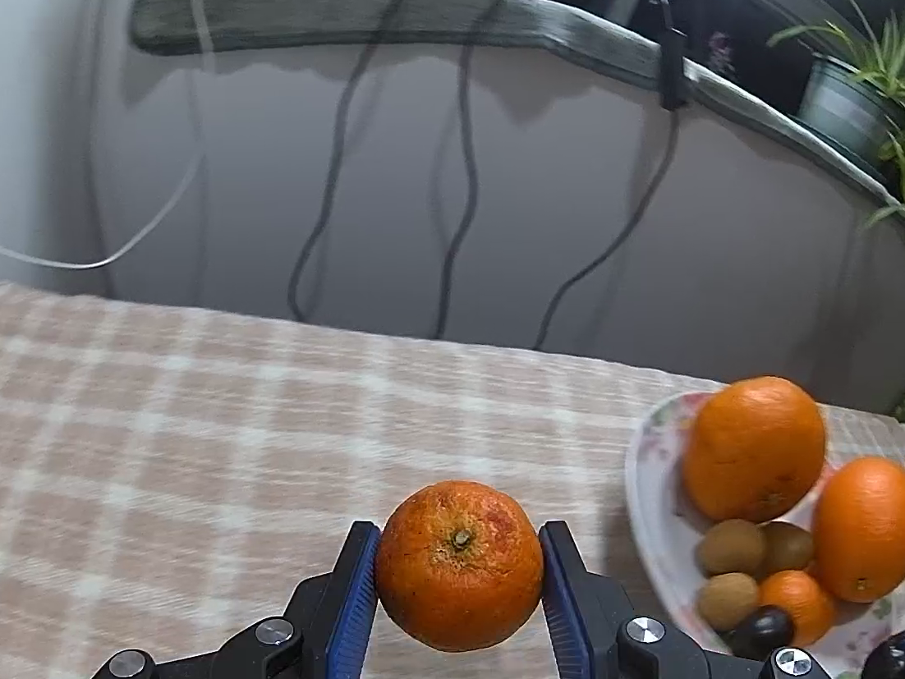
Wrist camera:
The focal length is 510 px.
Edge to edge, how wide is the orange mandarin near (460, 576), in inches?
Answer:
1.4 in
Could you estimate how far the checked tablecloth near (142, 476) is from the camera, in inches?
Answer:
6.6 in
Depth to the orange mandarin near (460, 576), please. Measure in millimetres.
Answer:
97 mm
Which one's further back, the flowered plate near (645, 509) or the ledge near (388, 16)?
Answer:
the ledge
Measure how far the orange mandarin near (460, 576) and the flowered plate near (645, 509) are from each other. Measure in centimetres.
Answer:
11.9 cm
